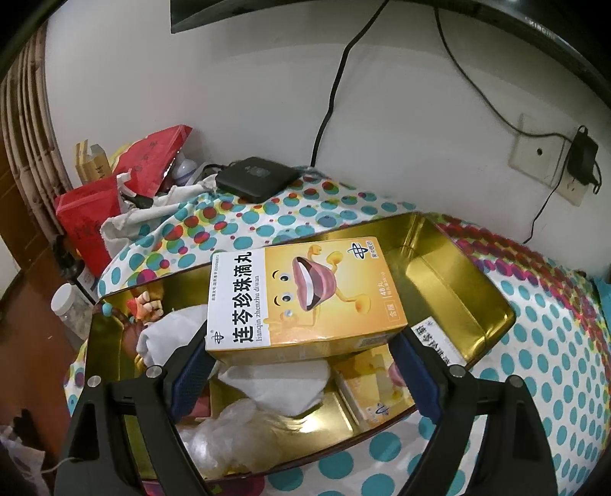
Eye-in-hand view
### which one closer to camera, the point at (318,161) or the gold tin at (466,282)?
gold tin at (466,282)

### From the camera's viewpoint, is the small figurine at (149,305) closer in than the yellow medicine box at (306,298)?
no

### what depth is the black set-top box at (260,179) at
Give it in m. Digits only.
0.35

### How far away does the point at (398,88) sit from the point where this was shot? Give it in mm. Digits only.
240

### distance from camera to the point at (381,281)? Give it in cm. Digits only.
11

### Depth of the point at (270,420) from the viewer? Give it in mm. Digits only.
108

